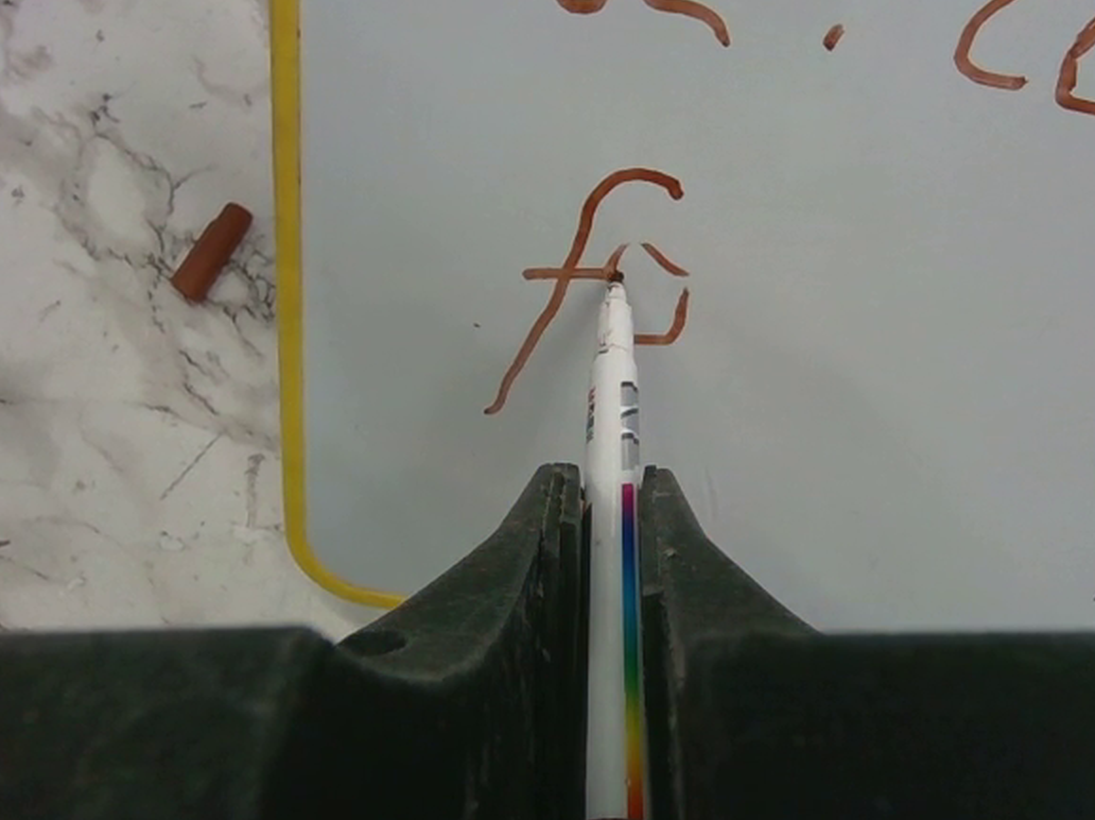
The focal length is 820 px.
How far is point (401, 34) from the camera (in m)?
0.17
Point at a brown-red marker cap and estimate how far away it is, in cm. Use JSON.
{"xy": [218, 242], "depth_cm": 31.1}
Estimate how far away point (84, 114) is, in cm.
33.0
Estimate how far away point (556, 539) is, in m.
0.11
